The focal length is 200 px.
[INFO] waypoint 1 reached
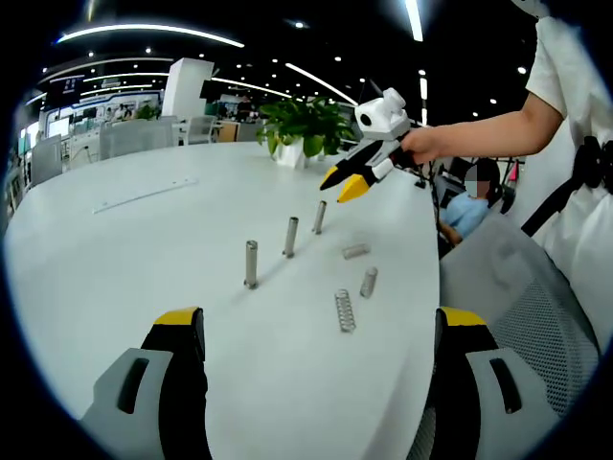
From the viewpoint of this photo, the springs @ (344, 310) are 20.7 cm away.
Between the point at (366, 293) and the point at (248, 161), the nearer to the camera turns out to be the point at (366, 293).
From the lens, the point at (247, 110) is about 546.4 cm away.
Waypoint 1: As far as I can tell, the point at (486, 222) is 28.6 cm from the camera.
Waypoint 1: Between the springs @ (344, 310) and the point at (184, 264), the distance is 19.8 cm.
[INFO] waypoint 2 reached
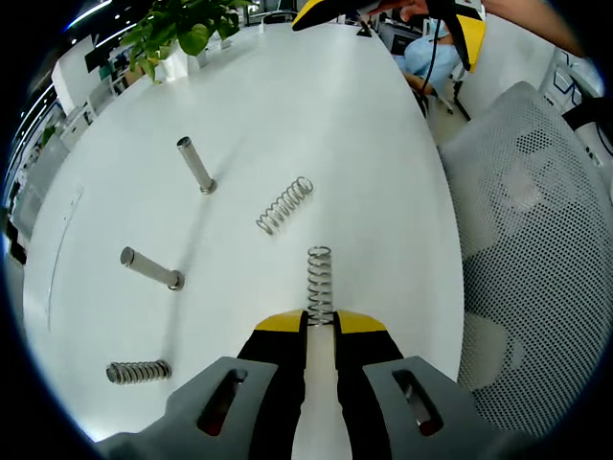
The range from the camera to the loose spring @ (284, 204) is 15.7 cm.
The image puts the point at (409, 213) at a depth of 16.0 cm.
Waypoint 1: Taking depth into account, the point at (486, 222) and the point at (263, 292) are 39.4 cm apart.
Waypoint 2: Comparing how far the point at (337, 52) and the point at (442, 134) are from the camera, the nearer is the point at (337, 52).
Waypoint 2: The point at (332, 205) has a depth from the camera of 16.1 cm.
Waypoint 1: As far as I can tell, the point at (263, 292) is 21.0 cm from the camera.
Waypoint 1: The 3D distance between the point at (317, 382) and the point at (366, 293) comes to 13.1 cm.
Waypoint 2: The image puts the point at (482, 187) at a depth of 15.8 cm.
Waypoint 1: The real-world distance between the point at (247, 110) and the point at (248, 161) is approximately 612.1 cm.
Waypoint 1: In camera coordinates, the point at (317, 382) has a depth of 13.1 cm.
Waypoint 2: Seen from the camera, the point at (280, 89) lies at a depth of 26.0 cm.
